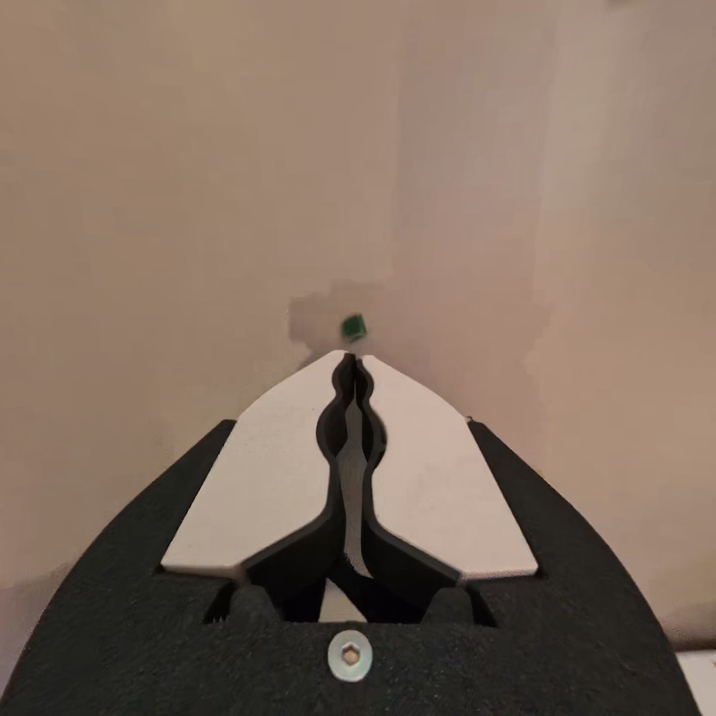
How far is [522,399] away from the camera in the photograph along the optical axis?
0.155 meters

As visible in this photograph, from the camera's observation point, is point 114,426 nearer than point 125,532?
No

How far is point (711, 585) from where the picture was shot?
0.554ft

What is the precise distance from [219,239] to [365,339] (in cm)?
6.6

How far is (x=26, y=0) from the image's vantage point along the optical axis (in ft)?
0.443

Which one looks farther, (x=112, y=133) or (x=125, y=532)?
(x=112, y=133)

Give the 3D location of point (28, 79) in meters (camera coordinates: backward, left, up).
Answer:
(-0.139, 0.112, 0.094)

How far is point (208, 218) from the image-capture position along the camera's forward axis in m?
0.146

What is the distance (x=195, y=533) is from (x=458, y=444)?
5.7cm

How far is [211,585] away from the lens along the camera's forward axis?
0.058 meters

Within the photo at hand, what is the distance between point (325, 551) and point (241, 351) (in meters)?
0.102

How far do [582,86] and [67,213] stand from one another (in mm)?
184

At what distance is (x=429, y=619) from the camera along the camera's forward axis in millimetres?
54

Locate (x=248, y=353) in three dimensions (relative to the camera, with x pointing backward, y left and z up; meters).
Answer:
(-0.154, 0.044, 0.001)

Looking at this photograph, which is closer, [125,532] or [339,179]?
[125,532]

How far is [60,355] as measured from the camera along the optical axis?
0.156 metres

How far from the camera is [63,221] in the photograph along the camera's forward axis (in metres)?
0.147

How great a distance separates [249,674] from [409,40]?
17.0 centimetres

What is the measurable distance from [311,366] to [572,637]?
0.282 feet

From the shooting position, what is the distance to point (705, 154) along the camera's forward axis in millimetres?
139

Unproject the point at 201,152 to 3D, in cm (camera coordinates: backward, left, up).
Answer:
(-14.2, 5.5, 7.1)
